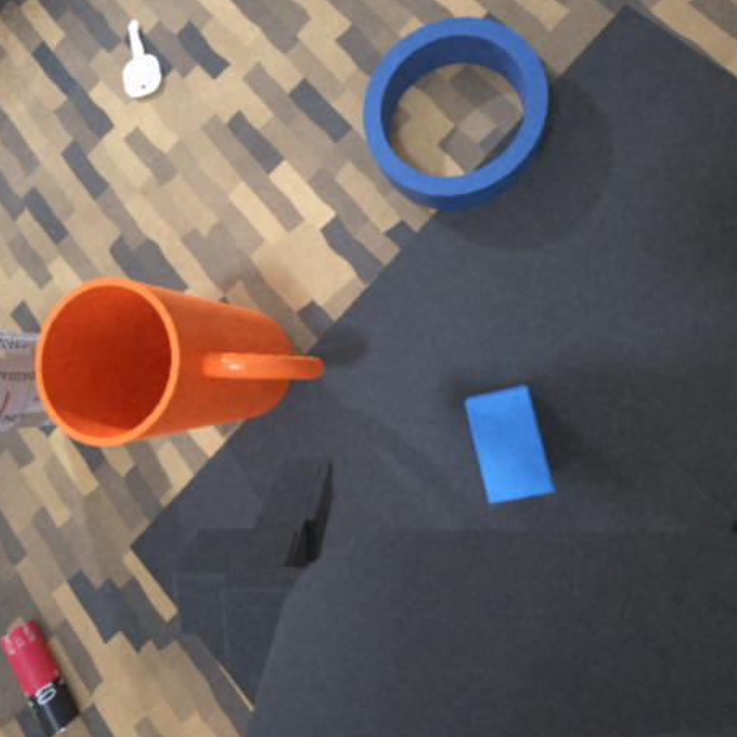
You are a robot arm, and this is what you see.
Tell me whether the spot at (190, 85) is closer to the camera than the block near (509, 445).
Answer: no
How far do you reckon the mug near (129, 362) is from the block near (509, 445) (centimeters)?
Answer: 19.0 centimeters
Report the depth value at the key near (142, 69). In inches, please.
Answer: 12.4 inches
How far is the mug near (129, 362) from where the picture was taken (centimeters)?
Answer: 24.7 centimeters
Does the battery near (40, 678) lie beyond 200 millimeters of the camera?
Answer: yes
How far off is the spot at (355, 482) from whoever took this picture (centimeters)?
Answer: 27.7 centimeters
